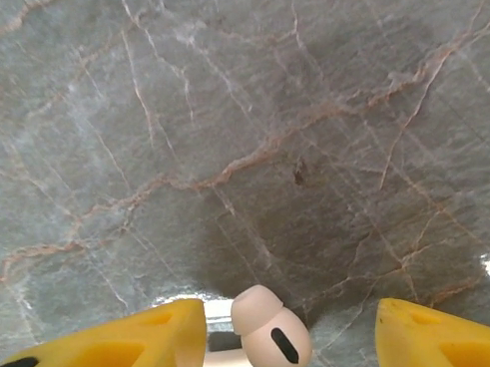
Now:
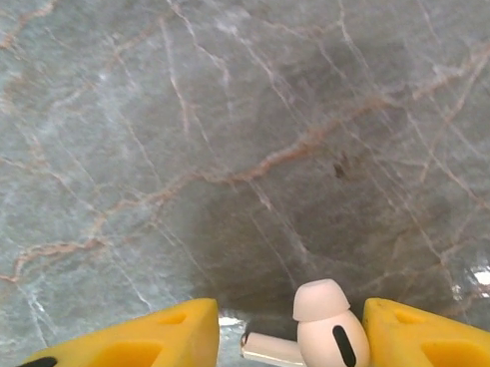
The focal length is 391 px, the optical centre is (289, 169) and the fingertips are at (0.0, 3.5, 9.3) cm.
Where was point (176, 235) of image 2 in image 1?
[147, 239]
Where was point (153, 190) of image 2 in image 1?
[124, 196]
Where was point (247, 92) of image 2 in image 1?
[207, 101]
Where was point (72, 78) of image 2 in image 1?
[43, 89]
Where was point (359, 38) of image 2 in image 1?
[313, 46]
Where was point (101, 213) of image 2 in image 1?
[77, 218]
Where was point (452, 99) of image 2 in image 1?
[408, 105]
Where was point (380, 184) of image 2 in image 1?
[339, 191]
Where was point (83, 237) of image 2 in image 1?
[62, 240]
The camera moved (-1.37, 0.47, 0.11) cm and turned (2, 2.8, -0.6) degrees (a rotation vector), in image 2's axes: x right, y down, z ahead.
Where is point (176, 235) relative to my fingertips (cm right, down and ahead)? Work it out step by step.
In image 1: (147, 239)
Lens distortion: small
Without the rotation = (147, 239) rotated by (-2, -2.8, 0.6) degrees = (123, 253)
Shift in x = 123 − 176 = -53 px
Pixels from centre = 123 − 289 = -166 px
Depth = (focal length × move right − pixels from centre × move ahead) / shift = (391 × (-1.37) − (-166) × 0.11) / (-53) = (-535.67 − (-18.26)) / (-53) = -517.41 / (-53) = 9.8 cm
Right of the camera = (x − centre x) × depth / focal length = (176 − 289) × 9.8 / 391 = -2.8 cm
Down from the camera = (y − centre y) × depth / focal length = (235 − 169) × 9.8 / 391 = 1.7 cm
Offset = (right, down, depth) − fingertips = (-2.8, 1.7, 9.8) − (0.0, 3.5, 9.3) = (-2.8, -1.8, 0.5) cm
Is that point where the fingertips would close? maybe
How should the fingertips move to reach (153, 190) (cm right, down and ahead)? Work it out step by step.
In image 1: (124, 196)
Lens distortion: small
Without the rotation = (124, 196) rotated by (-2, -2.8, 0.6) degrees = (100, 209)
Shift in x = 100 − 153 = -53 px
Pixels from centre = 100 − 289 = -189 px
Depth = (focal length × move right − pixels from centre × move ahead) / shift = (391 × (-1.37) − (-189) × 0.11) / (-53) = (-535.67 − (-20.79)) / (-53) = -514.88 / (-53) = 9.7 cm
Right of the camera = (x − centre x) × depth / focal length = (153 − 289) × 9.7 / 391 = -3.4 cm
Down from the camera = (y − centre y) × depth / focal length = (190 − 169) × 9.7 / 391 = 0.5 cm
Offset = (right, down, depth) − fingertips = (-3.4, 0.5, 9.7) − (0.0, 3.5, 9.3) = (-3.4, -3.0, 0.4) cm
Is that point where the fingertips would close? no
